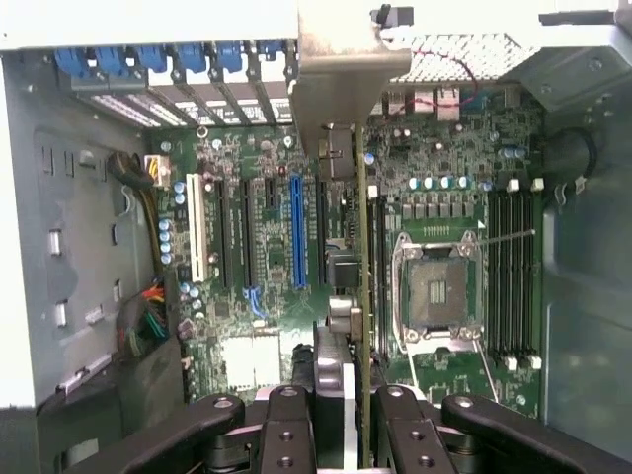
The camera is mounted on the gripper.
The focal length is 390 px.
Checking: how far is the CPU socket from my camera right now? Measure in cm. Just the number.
32.7

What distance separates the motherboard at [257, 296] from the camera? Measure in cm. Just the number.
32.1

